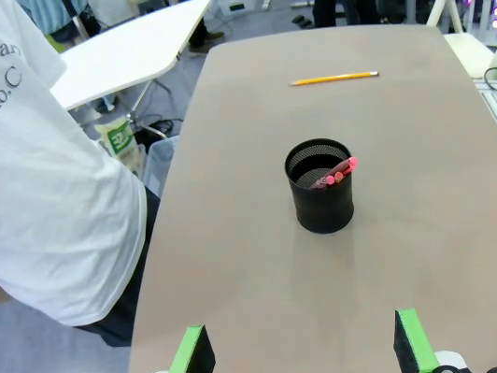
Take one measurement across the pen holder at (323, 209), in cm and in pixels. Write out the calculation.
Physical size ≈ 12.4 cm
Edge pixels: (316, 139), (321, 233)
Apparent size = √((321 - 316)² + (233 - 139)²) = 94 px
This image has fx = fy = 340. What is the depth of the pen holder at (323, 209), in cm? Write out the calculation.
Depth = focal length × physical size / apparent size = 340 × 12.4 / 94 = 44.9 cm
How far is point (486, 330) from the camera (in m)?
0.358
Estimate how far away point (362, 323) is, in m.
0.392
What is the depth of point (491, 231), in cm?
42.1
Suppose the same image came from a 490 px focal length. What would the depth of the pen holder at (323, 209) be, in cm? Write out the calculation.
Depth = focal length × physical size / apparent size = 490 × 12.4 / 94 = 64.6 cm
